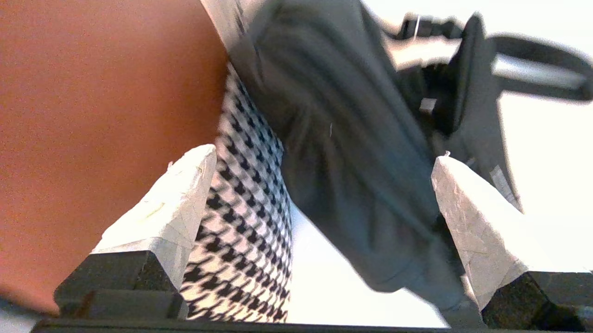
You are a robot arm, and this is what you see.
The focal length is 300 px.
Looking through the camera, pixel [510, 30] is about 0.49 m away.
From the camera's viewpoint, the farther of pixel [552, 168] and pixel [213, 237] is pixel [552, 168].
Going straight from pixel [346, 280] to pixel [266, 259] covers 0.12 m.
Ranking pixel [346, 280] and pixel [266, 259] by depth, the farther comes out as pixel [346, 280].
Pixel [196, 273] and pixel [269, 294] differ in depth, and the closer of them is pixel [196, 273].
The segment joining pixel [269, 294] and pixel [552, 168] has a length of 0.35 m.
